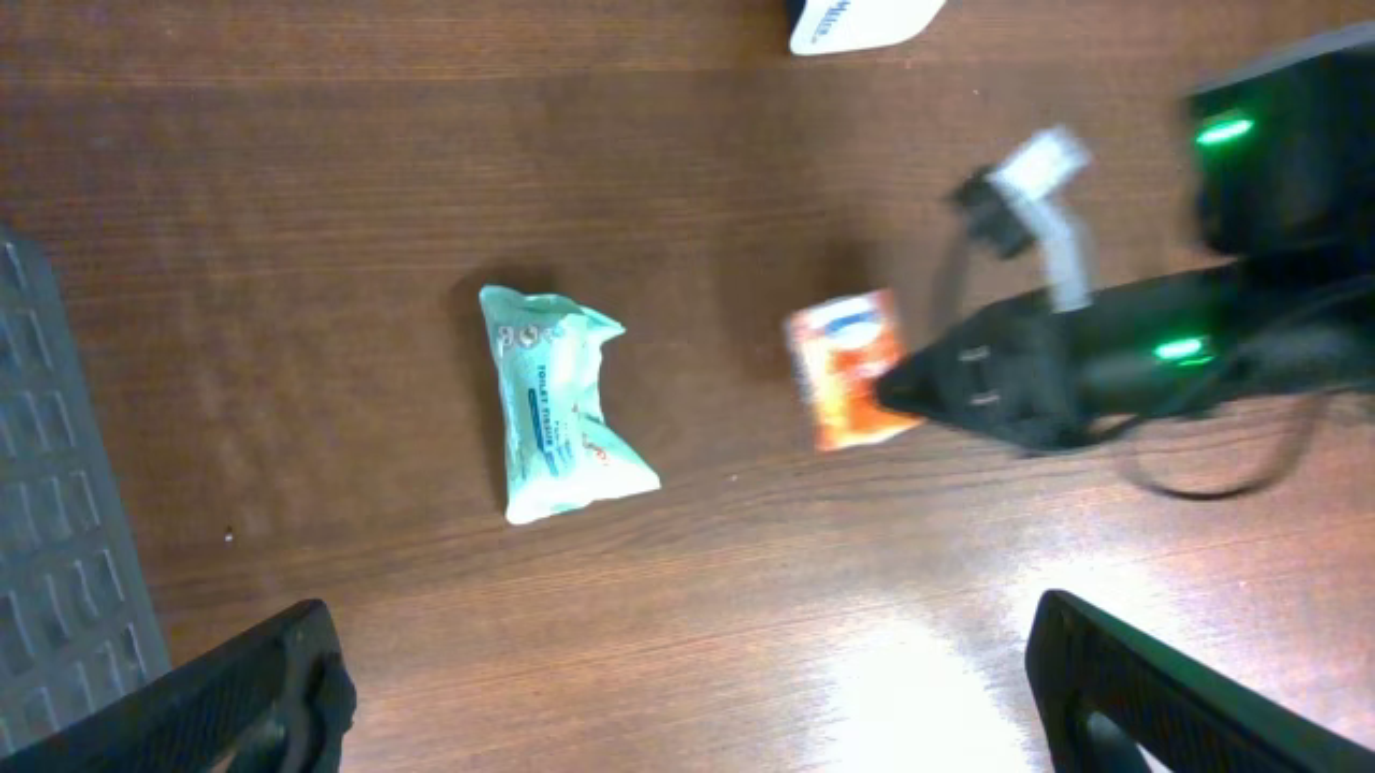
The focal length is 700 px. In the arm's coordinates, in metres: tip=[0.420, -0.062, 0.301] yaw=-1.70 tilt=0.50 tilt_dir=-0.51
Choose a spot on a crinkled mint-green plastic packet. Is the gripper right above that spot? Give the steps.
Crinkled mint-green plastic packet: pixel (574, 464)
Going straight down, the gripper lands at: (583, 455)
Gap right in the picture: about -0.003 m
Gap up in the picture: about -0.004 m
Picture right, in the arm's axes = (cos(yaw), sin(yaw)) = (cos(-1.70), sin(-1.70)) = (-0.129, -0.992)
Picture up, in the arm's axes = (-sin(yaw), cos(yaw)) = (0.992, -0.129)
Move = gap right * picture right + gap up * picture up = -0.003 * (-0.129, -0.992) + (-0.004) * (0.992, -0.129) = (-0.004, 0.003) m
Target = tip + move = (0.420, -0.062) + (-0.004, 0.003) = (0.416, -0.059) m
Distance to move = sqrt((-0.004)^2 + 0.003^2) = 0.005 m
Lined up (within 0.02 m)? 0.005 < 0.02, so yes
